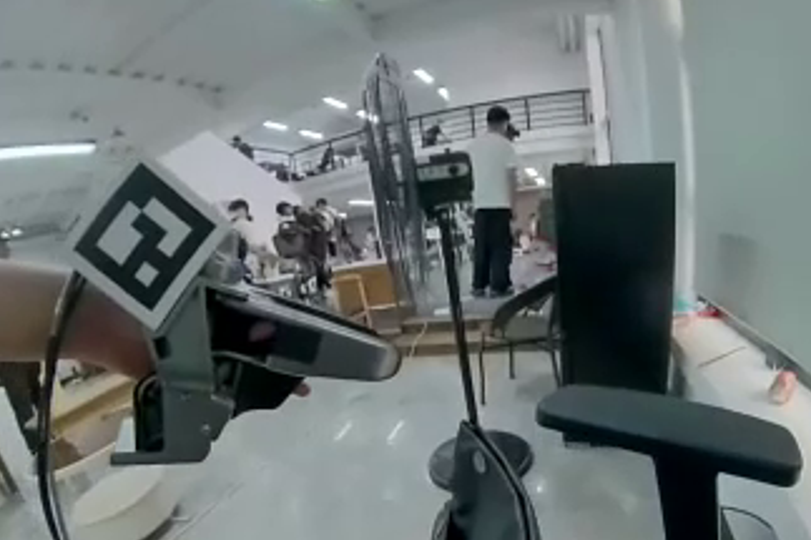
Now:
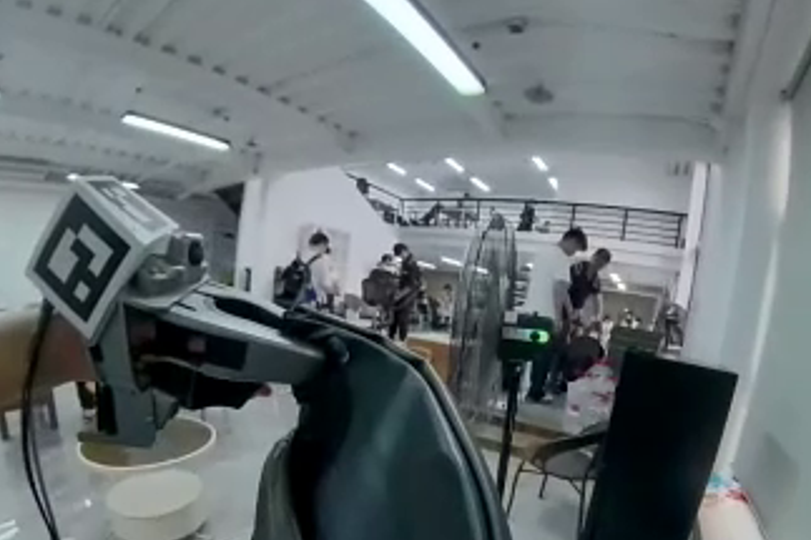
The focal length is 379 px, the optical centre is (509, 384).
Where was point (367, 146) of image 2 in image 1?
[237, 98]
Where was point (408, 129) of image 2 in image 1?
[275, 63]
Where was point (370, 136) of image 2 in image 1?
[237, 86]
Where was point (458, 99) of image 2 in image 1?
[318, 6]
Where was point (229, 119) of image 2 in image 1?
[88, 118]
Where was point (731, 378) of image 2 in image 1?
[669, 171]
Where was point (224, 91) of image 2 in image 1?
[75, 88]
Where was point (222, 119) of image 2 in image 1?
[80, 120]
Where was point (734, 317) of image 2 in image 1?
[657, 150]
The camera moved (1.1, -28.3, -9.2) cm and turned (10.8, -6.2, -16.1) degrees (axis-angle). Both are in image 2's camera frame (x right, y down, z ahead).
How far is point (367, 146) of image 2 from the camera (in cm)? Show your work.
Match in image 1: (237, 98)
Lens distortion: too large to triangulate
Depth by eye ~ 392.6 cm
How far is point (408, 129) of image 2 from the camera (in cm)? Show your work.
Match in image 1: (275, 63)
Lens distortion: too large to triangulate
Depth by eye ~ 367.9 cm
